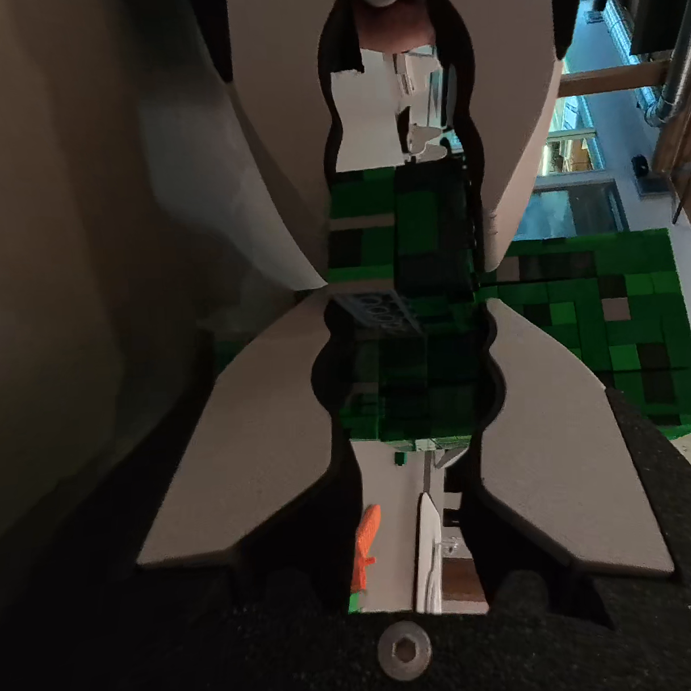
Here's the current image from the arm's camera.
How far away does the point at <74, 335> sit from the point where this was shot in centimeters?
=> 10.5
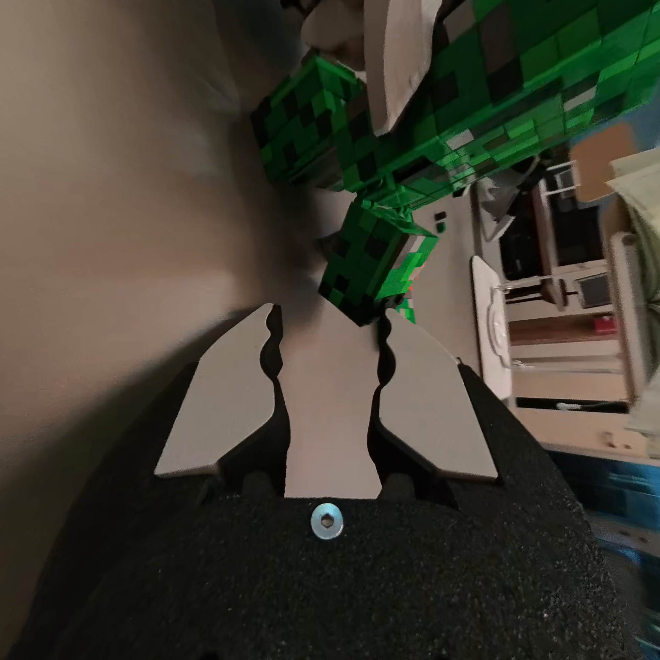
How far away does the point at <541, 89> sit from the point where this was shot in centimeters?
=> 8.1
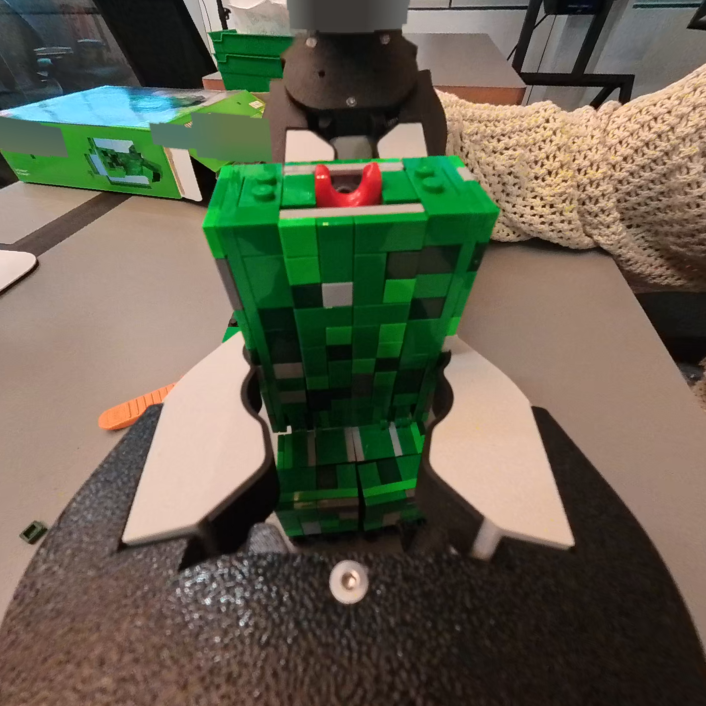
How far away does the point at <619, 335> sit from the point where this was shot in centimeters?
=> 25.2
